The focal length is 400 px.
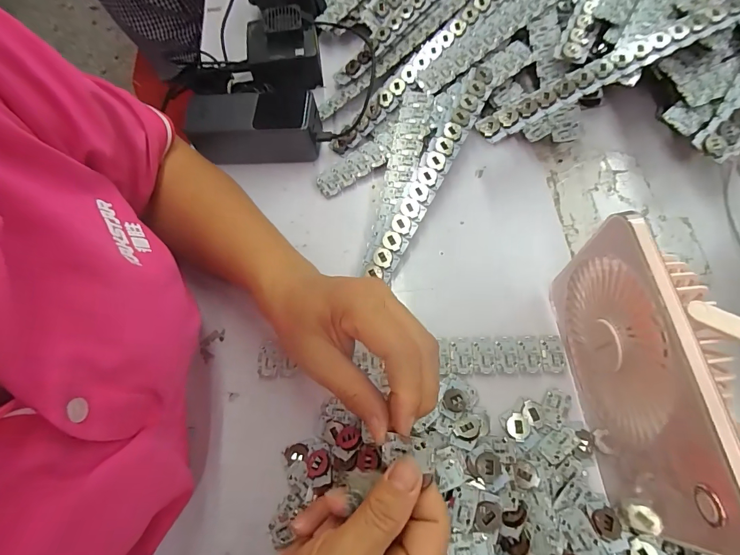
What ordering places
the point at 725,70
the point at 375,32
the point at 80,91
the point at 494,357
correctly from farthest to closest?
the point at 375,32
the point at 725,70
the point at 494,357
the point at 80,91

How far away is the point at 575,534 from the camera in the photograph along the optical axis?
0.263 metres

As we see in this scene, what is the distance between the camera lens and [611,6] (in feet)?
1.240

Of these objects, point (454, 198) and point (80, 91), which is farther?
point (454, 198)

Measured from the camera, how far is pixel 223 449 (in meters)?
0.327

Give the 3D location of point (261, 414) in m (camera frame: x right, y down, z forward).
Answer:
(-0.090, 0.114, 0.332)

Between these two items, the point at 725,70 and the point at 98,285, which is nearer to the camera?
the point at 98,285

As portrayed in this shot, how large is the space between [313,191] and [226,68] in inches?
7.71

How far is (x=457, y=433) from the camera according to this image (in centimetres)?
29.7

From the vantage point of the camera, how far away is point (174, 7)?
0.711 meters

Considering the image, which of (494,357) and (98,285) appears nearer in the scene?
(98,285)

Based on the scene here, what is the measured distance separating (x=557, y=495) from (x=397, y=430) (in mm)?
149

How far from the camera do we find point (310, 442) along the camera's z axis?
1.036 feet

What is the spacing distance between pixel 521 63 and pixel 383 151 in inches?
6.52

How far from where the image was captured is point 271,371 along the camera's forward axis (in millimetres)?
338

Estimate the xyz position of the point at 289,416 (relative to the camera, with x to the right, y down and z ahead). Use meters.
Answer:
(-0.066, 0.115, 0.329)

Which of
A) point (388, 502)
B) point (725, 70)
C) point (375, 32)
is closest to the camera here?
point (388, 502)

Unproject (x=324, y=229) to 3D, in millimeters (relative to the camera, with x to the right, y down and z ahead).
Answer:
(-44, -47, 390)

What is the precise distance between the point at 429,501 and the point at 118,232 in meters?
0.240

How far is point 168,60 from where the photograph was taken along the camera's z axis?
77.6cm

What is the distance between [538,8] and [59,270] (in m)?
0.472

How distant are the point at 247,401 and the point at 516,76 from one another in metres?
0.409

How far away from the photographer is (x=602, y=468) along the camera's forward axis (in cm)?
29.3
